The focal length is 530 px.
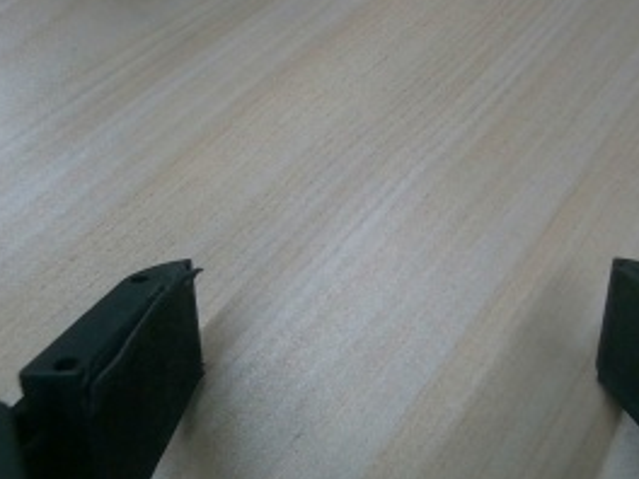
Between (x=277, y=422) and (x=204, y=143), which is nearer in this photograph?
(x=277, y=422)

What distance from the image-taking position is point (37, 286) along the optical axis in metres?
0.118

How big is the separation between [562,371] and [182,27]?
0.454 feet

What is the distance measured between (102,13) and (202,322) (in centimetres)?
10.9

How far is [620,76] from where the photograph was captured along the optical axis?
14.1 centimetres

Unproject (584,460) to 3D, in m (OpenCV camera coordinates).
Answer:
(0.049, 0.041, 0.092)

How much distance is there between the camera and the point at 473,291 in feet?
0.362

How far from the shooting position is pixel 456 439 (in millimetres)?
96

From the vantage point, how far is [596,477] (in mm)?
90

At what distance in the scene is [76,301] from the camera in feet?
0.379

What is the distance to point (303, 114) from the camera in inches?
5.48

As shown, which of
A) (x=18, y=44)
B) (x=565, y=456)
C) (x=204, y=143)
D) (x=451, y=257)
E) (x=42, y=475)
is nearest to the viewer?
(x=42, y=475)

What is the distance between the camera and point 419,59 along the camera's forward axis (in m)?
0.147

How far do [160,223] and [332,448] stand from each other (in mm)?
64

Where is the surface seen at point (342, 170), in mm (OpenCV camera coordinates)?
(6, -17, 129)

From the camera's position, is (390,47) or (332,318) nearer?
(332,318)

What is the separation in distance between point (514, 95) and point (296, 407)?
0.324 feet

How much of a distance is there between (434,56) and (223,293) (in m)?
0.089

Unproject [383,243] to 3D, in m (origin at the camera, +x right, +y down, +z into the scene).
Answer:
(0.015, 0.001, 0.118)

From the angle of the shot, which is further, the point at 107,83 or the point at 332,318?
the point at 107,83

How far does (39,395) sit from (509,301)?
8.7 cm

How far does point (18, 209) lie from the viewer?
0.129m

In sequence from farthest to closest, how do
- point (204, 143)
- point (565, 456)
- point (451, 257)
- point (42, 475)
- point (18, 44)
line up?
point (18, 44), point (204, 143), point (451, 257), point (565, 456), point (42, 475)
